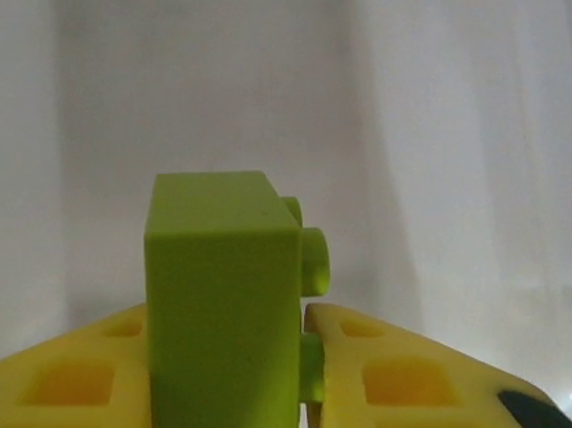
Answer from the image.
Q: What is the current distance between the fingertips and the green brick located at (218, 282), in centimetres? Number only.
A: 3.0
